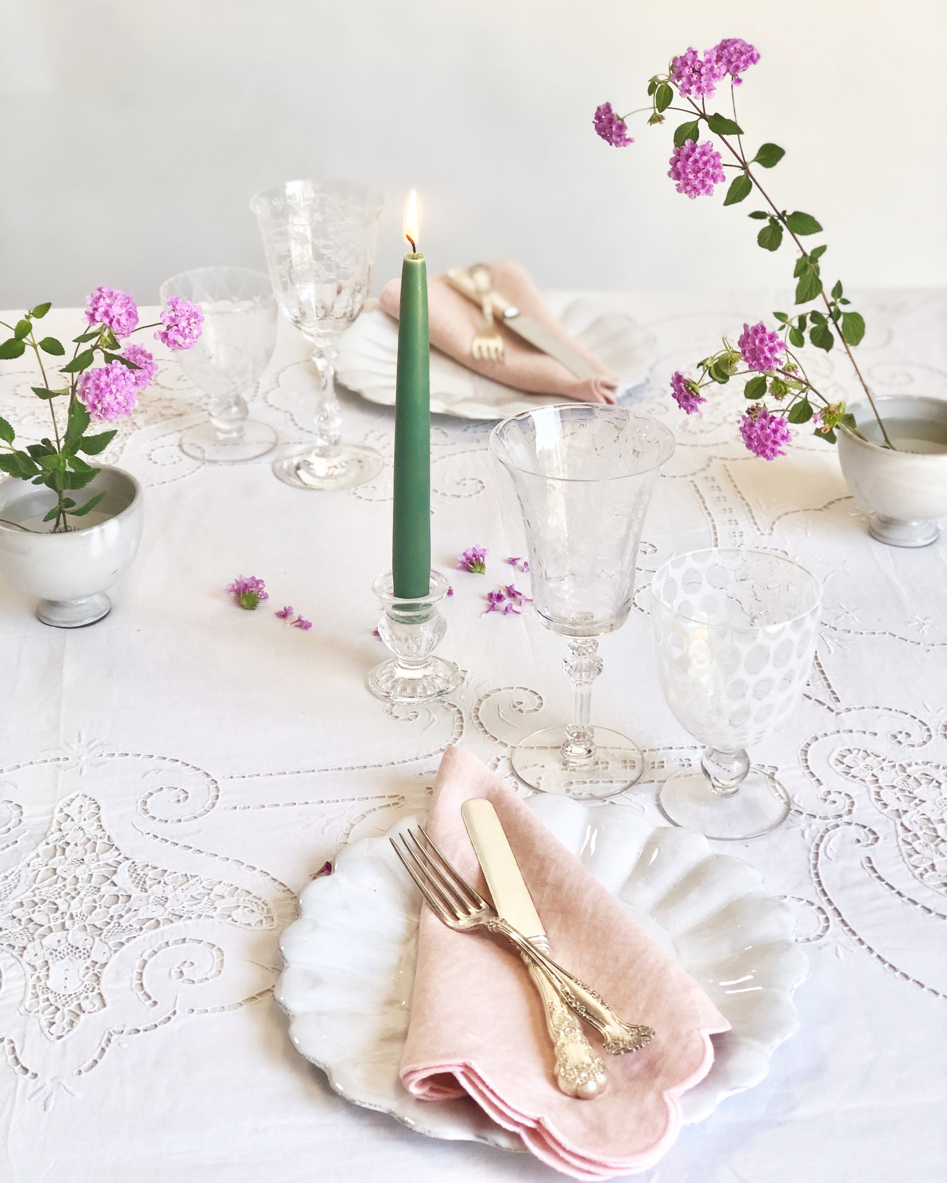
open gripper how much for the green taper candle?
=> Approximately 1.8 centimetres.
Would you mind estimating how wide the folded pink napkin at (508,1011) is?
=> I'd say 13.1 centimetres.
Which is of larger size, the scalloped white ceramic plate at (631,865) or the tall stemmed goblet at (582,567)?
=> I'd go with the scalloped white ceramic plate.
What's the z-distance of the gold-handled knife at (527,923) from the camera?
=> 88.3 centimetres, roughly.
Work out how long the green taper candle is.
=> I'd put the green taper candle at 22.3 centimetres.
What's farther from the viewpoint: the folded pink napkin at (508,1011) or the tall stemmed goblet at (582,567)?
=> That would be the tall stemmed goblet.
how far away is the scalloped white ceramic plate at (631,865) from the camera in this shot
=> Estimated at 93.1 centimetres.
